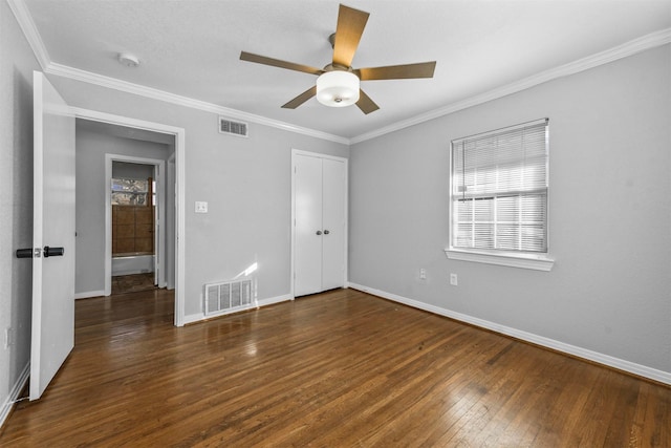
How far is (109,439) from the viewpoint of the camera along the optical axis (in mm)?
1543

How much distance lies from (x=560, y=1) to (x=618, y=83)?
105 cm

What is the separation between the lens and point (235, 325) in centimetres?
323

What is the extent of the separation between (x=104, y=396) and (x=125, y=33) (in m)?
2.57

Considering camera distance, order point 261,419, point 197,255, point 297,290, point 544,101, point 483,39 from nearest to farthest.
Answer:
point 261,419, point 483,39, point 544,101, point 197,255, point 297,290

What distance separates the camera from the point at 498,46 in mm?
2225

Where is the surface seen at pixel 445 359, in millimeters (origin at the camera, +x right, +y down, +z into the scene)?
(949, 1172, 2469)

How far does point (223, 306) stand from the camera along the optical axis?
353 cm

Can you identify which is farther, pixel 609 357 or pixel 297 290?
pixel 297 290

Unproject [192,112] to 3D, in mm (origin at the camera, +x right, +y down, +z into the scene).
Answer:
(-1658, -1288, 3301)

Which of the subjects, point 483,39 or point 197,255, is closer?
point 483,39

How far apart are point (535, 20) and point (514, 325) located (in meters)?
2.64

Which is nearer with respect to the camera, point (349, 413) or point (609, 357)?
point (349, 413)

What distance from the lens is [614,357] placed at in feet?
7.56

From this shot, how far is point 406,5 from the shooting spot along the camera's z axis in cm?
180

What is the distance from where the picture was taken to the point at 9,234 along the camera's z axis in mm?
1762

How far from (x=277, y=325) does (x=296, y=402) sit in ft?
4.57

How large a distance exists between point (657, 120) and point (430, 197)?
6.52ft

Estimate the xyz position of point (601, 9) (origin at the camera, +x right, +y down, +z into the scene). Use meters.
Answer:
(1.72, -1.38, 1.84)

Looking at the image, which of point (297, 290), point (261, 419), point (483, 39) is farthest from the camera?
point (297, 290)

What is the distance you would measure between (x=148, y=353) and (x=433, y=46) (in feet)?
11.6

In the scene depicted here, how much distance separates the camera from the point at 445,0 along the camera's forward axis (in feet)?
5.77

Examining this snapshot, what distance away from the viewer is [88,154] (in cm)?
425
